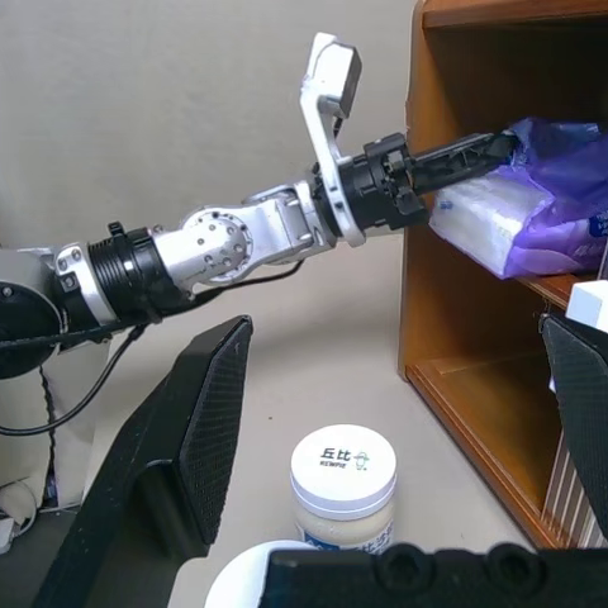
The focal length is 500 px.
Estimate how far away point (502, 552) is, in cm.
6.1
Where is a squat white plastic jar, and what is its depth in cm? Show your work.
Position in the image: (345, 462)
Endpoints: (293, 488), (394, 488)
Size in pixels = 394 - 293 = 101 px
True size: about 4.8 cm
Distance from the camera = focal length * true size / size in pixels = 500 * 4.8 / 101 = 23.8 cm
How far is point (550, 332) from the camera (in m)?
0.108
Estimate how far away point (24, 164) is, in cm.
91.1
